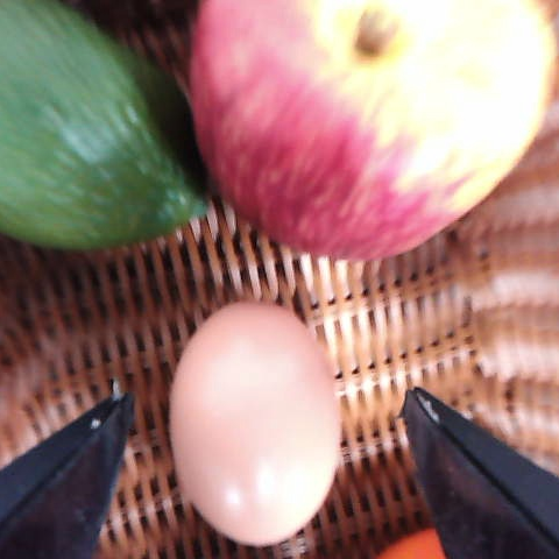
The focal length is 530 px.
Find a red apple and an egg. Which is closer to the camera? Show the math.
Red apple: at (358, 122), depth: about 8.4 cm
Egg: at (254, 402), depth: about 11.9 cm
Comparison: 8.4 < 11.9
Closer to the camera: red apple
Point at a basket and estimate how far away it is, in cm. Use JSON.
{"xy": [503, 317], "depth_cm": 15.0}
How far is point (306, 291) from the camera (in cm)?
15.7
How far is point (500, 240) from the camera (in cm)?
14.5
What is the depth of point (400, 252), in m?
0.113
